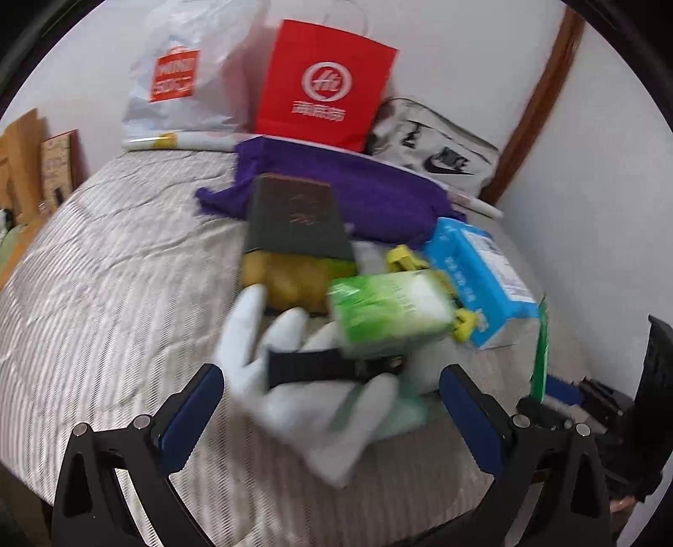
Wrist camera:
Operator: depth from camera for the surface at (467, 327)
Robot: It's about 0.200 m away.
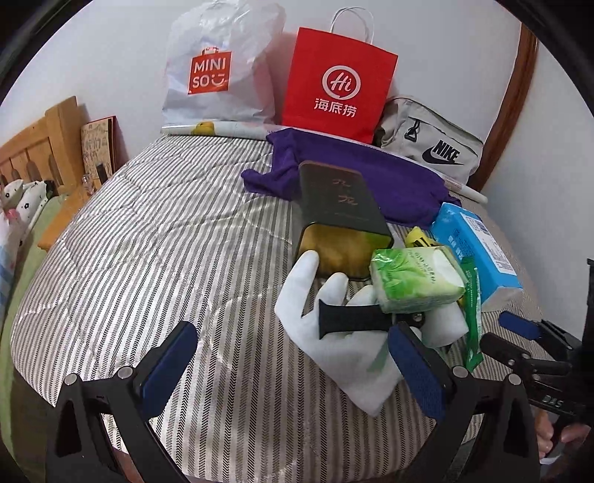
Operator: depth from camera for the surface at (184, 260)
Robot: It's about 0.197 m away.
